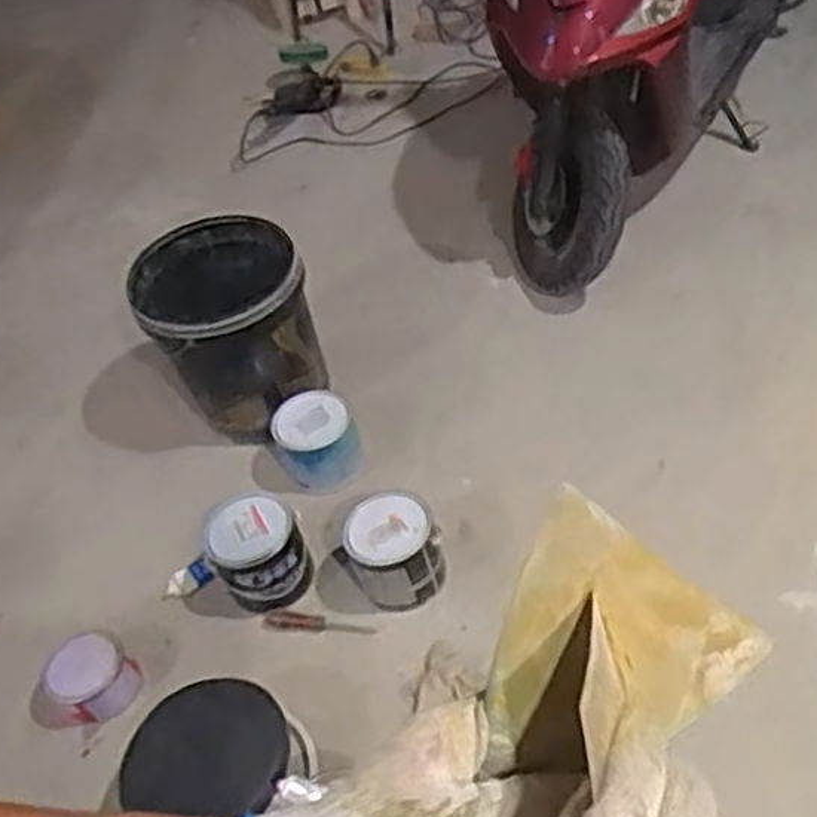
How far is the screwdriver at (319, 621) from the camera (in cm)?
168.0
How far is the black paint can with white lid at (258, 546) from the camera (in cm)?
167.6
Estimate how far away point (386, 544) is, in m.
1.60
